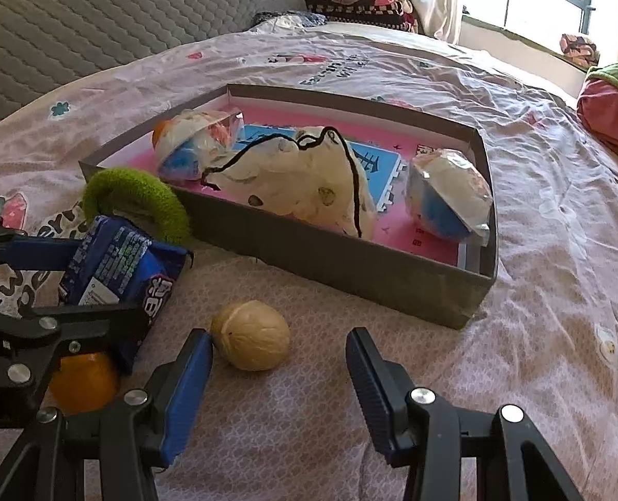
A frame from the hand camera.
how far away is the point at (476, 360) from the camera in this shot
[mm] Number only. 135
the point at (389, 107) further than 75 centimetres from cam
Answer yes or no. No
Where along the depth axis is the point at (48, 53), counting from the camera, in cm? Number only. 44.6
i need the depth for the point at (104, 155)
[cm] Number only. 23.0
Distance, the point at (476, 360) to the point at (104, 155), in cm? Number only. 31.4
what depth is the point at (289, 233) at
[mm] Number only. 156
